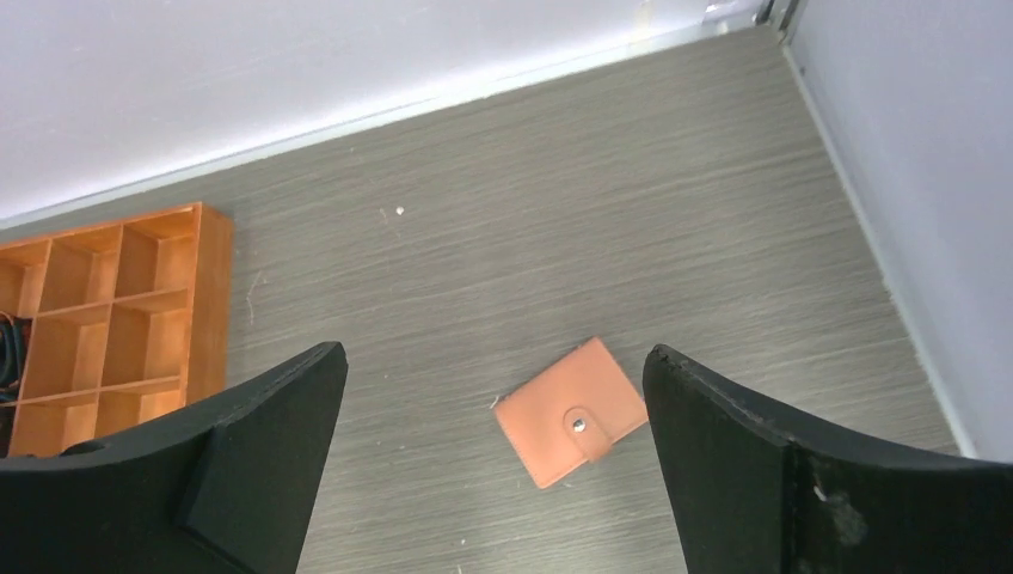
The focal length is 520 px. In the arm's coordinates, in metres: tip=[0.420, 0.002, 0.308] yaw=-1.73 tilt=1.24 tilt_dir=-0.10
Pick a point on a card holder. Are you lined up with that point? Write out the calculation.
Card holder: at (575, 409)
Going straight down, the gripper lands at: (563, 437)
Offset right in the image ≈ 0.011 m
Offset up in the image ≈ 0.021 m
Image right, in the arm's axes = (cos(yaw), sin(yaw)) = (cos(-1.73), sin(-1.73)) = (-0.159, -0.987)
Image up, in the arm's axes = (-sin(yaw), cos(yaw)) = (0.987, -0.159)
Move = offset right × image right + offset up × image up = 0.011 × (-0.159, -0.987) + 0.021 × (0.987, -0.159) = (0.019, -0.014) m
Goal = tip + move = (0.420, 0.002) + (0.019, -0.014) = (0.439, -0.012) m
Length of the move = √(0.019² + (-0.014)²) = 0.024 m
Lined up (within 0.02 m)? 0.024 ≥ 0.02, so no
